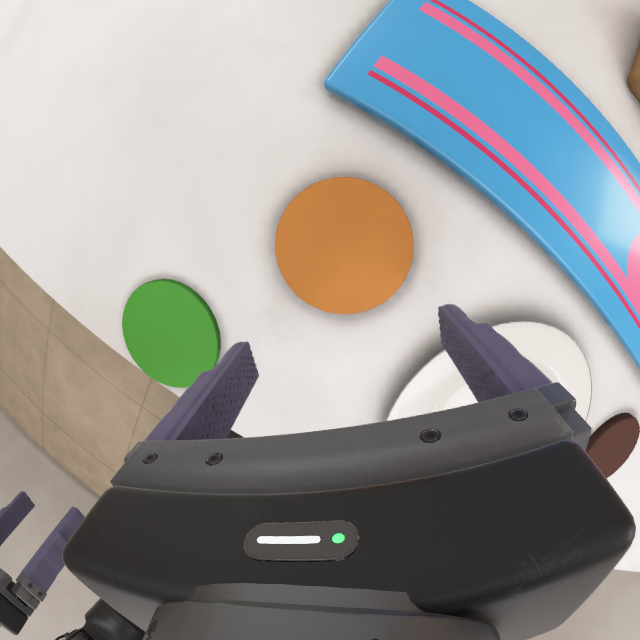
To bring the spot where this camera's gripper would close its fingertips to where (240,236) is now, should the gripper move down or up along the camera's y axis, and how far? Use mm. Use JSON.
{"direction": "up", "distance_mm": 71}

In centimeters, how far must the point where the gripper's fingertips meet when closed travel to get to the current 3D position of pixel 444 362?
8.0

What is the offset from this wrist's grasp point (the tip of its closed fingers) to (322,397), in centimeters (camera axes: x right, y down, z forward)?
(-1.2, 4.7, 6.2)

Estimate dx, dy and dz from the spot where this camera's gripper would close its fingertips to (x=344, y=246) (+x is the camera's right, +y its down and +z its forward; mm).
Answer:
(1, -60, 15)

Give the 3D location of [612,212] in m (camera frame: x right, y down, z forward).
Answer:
(0.224, -0.082, 0.167)

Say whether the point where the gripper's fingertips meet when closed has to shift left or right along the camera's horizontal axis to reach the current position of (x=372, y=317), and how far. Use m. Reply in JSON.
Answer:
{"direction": "right", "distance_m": 0.022}

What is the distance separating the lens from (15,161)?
7.97 inches

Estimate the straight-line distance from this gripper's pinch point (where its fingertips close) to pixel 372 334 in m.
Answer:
0.049

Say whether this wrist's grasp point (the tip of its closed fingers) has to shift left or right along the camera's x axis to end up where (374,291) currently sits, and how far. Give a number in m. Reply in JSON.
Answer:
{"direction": "right", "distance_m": 0.021}

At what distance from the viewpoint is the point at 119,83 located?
180 millimetres

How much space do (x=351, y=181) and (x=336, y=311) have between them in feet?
0.277

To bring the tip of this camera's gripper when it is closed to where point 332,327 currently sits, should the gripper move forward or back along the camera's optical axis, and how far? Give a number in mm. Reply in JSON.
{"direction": "forward", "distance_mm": 44}

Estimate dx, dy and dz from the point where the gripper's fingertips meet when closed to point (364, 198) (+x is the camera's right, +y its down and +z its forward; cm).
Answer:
(1.3, -8.8, 0.5)

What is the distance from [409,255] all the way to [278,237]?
8.4 centimetres

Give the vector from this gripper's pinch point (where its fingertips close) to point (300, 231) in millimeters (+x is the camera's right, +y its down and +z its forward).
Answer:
(-26, -69, 15)

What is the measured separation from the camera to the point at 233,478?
0.207ft

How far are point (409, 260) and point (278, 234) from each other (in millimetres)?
85

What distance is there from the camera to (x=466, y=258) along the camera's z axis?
20.5 cm

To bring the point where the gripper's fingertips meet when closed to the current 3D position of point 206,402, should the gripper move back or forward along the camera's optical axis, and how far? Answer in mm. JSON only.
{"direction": "back", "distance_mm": 57}

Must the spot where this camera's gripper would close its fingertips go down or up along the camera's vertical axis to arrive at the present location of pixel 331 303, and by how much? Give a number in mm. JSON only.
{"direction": "up", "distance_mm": 24}
